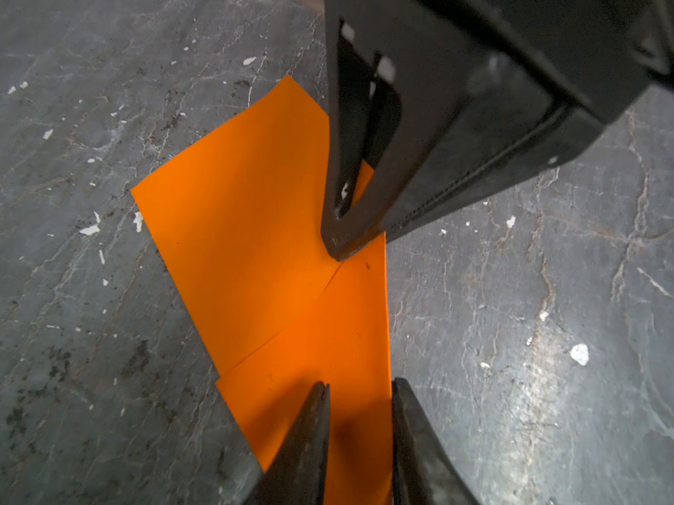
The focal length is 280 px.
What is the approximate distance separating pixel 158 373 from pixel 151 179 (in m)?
0.092

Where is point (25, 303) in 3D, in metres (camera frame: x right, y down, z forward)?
(-0.138, 0.021, 0.139)

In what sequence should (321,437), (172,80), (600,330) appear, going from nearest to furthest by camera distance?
1. (321,437)
2. (600,330)
3. (172,80)

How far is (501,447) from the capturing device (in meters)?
0.098

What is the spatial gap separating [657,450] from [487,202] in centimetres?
10.2

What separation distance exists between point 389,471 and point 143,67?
0.246 metres

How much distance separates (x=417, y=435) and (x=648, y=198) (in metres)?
0.153

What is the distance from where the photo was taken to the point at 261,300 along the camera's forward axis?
0.123 meters

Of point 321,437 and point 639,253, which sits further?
point 639,253

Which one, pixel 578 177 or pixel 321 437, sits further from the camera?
pixel 578 177

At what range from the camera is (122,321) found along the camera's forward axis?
0.428 feet

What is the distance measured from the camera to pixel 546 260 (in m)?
0.117

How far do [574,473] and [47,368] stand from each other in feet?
0.667

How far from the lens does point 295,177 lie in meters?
0.139

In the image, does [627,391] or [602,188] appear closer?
[627,391]

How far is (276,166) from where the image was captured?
144 mm

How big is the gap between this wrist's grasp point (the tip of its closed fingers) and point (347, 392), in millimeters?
6

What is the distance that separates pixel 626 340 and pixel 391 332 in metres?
0.092

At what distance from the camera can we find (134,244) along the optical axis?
14.3 cm

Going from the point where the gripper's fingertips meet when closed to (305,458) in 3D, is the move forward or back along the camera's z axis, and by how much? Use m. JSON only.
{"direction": "back", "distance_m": 0.028}

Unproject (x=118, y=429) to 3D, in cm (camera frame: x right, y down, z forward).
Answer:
(-8.2, 6.2, 11.6)

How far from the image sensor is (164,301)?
0.132 metres

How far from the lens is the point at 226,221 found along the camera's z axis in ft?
0.457

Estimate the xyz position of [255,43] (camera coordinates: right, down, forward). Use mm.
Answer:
(-53, -130, 186)

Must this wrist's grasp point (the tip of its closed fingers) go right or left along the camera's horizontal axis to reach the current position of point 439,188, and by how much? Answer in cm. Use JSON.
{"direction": "right", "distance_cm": 1.7}

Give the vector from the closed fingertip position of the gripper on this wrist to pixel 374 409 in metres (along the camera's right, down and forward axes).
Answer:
(0.006, 0.002, -0.001)

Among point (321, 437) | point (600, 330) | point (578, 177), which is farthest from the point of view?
point (578, 177)
